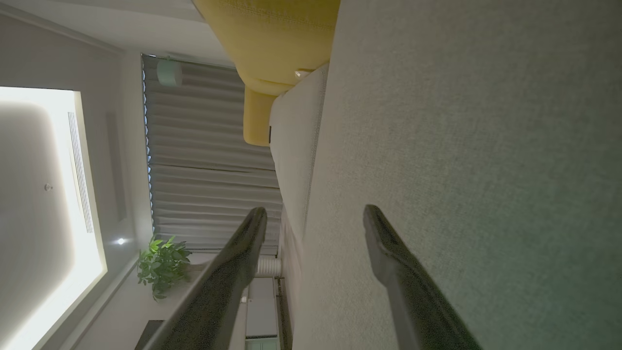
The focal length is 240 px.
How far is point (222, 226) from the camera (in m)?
4.036
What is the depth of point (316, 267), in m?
0.353
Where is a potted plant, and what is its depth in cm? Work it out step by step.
Pixel: (163, 261)
Opposite edges: (162, 240), (167, 291)
Size in pixels = sqrt((167 - 162)^2 + (291 - 240)^2) = 51 px
Physical size: about 69.5 cm
Distance = focal length * physical size / size in pixels = 240 * 69.5 / 51 = 327.1 cm
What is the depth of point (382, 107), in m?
0.203
